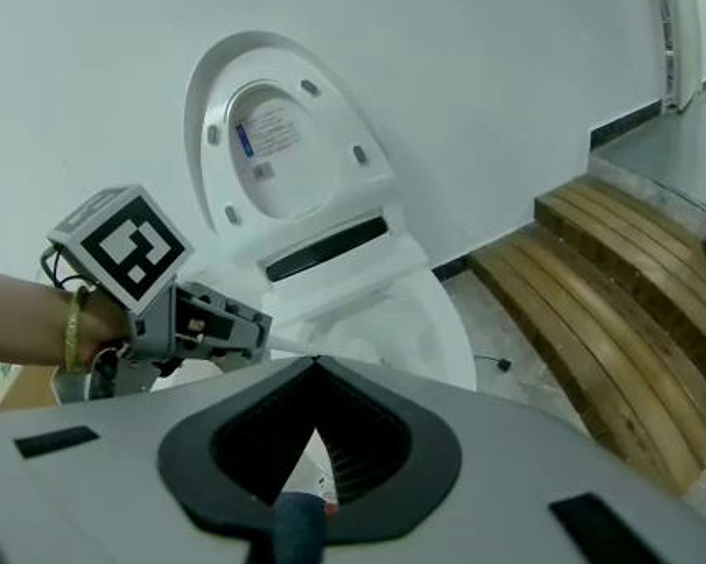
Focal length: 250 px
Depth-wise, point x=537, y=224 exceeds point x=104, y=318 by 80.4 cm.
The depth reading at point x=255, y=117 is 45.3 cm.
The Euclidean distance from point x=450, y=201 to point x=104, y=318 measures 90.6 cm.
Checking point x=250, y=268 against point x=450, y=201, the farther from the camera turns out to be point x=450, y=201.
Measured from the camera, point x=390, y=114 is 58.8 cm away.
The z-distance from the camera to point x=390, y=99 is 56.1 cm.
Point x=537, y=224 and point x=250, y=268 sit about 110.4 cm from each other.
